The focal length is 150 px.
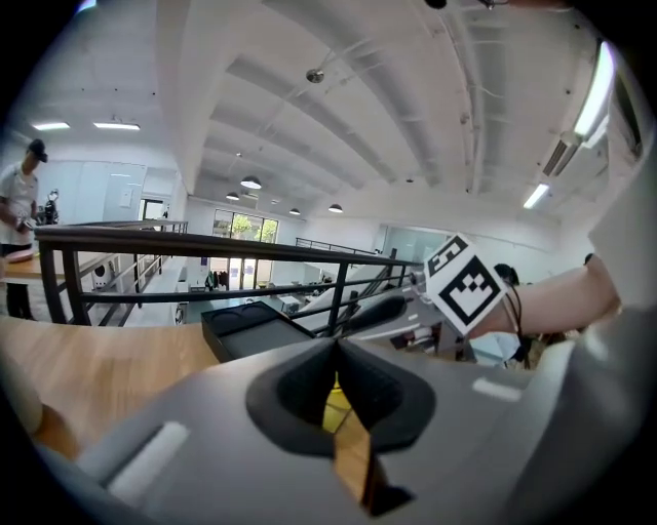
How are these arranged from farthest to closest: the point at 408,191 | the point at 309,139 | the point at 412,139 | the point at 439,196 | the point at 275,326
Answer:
1. the point at 408,191
2. the point at 439,196
3. the point at 309,139
4. the point at 412,139
5. the point at 275,326

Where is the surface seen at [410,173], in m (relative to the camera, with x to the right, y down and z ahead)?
(2.603, -2.962, 4.433)

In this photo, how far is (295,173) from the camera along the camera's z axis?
543.3cm

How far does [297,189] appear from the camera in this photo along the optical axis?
6.747 meters

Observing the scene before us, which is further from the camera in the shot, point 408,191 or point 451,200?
point 408,191

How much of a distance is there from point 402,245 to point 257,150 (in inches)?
267.08

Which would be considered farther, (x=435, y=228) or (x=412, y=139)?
(x=435, y=228)

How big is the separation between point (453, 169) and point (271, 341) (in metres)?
5.316

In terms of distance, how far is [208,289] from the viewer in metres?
6.787

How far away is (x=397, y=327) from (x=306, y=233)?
811.6cm

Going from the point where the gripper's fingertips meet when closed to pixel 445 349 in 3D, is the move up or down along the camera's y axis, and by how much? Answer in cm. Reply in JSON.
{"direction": "down", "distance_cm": 4.6}

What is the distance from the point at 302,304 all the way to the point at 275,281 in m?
2.536

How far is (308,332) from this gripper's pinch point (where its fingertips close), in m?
0.326

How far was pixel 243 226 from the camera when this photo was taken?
6616mm

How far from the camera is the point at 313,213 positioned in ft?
24.956

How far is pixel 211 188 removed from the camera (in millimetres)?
5242

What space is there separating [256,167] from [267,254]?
612.0 cm

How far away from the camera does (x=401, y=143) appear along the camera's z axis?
3.040 m

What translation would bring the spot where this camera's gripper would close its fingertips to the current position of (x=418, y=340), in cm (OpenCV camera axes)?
(9.2, 3.8, 4.5)

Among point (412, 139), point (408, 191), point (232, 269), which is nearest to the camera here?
point (412, 139)

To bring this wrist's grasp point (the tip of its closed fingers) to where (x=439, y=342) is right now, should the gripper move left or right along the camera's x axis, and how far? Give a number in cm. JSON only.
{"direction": "right", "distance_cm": 11.2}

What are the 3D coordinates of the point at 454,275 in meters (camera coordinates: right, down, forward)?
(0.115, 0.012, 0.124)

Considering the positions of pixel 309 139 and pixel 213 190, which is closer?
pixel 309 139

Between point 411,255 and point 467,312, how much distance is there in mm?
7100

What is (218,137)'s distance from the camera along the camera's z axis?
10.428 ft

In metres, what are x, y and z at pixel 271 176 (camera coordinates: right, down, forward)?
(-2.502, -3.541, 5.681)

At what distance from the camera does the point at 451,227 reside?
416.3 centimetres
